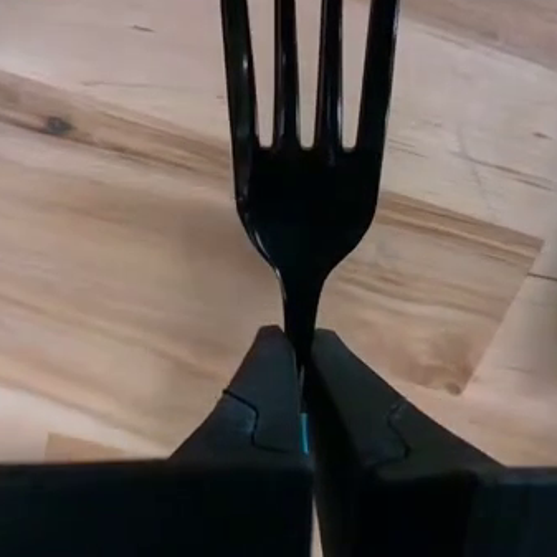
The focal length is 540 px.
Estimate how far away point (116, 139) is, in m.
0.11
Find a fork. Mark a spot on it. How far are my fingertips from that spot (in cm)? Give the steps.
Where the fingertips would meet: at (309, 358), depth ≈ 11.0 cm
Fork: at (306, 187), depth ≈ 9.3 cm
Forward = object depth - fingertip depth = 9.3 - 11.0 = -1.7 cm
Right of the fingertips ≈ -0.2 cm
Down from the fingertips ≈ -3.3 cm
Total distance = √(forward² + right² + down²) = √((-1.7)² + (-0.2)² + (-3.3)²) = 3.7 cm
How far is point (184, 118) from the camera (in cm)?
10.8
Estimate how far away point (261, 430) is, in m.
0.07
